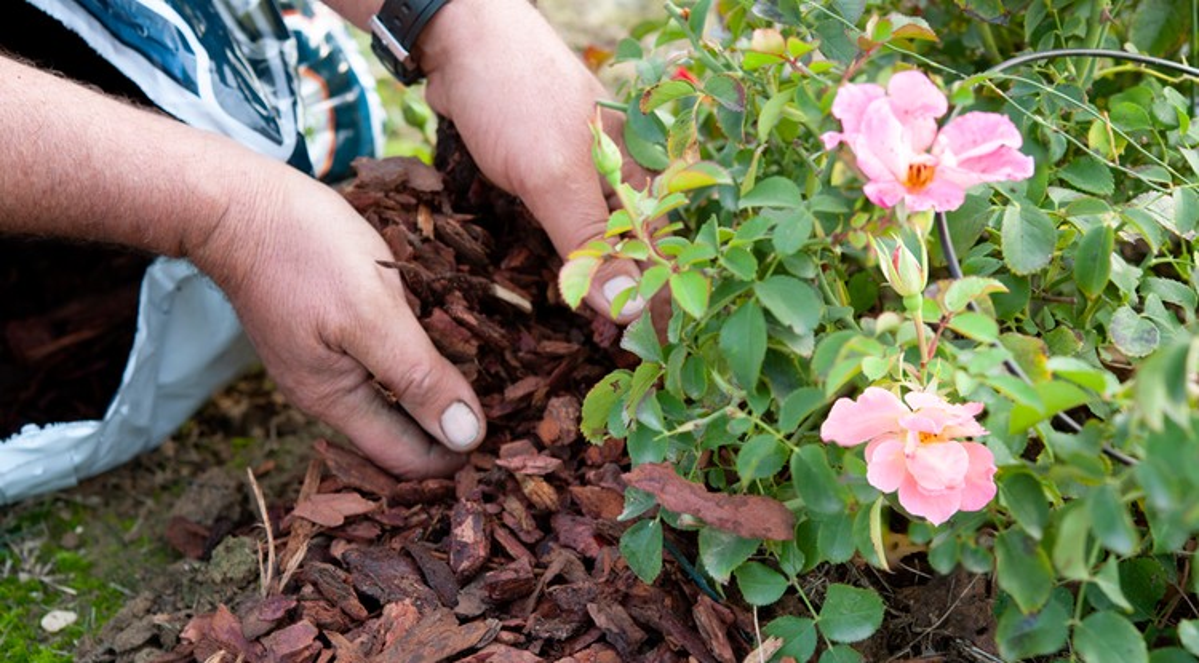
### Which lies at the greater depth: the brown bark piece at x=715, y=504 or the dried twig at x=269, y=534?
The dried twig.

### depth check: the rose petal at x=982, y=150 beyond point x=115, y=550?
No.

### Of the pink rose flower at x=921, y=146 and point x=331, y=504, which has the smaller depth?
The pink rose flower at x=921, y=146.

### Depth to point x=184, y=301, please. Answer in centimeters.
106.8 cm.

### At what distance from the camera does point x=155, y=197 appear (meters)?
0.887 m.

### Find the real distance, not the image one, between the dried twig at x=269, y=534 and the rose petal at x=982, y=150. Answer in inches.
17.2 in.

